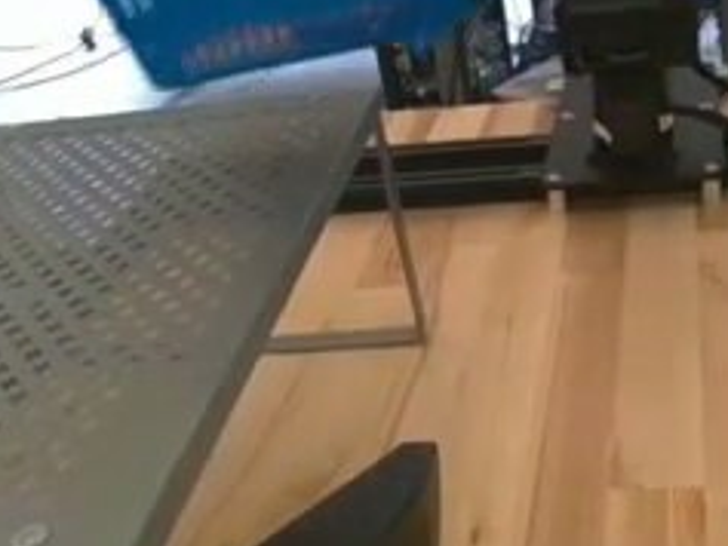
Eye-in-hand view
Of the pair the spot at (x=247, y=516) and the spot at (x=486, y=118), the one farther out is the spot at (x=486, y=118).
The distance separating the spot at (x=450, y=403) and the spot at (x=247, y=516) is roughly 119 millimetres.
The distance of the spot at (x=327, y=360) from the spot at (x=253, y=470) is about 95 millimetres.
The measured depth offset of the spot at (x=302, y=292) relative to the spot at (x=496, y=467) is 190 millimetres.
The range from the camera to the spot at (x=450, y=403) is 530 millimetres.
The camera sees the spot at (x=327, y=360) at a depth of 592 millimetres.
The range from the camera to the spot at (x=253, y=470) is 519 millimetres.
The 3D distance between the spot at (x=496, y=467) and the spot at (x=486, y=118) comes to 451 millimetres.
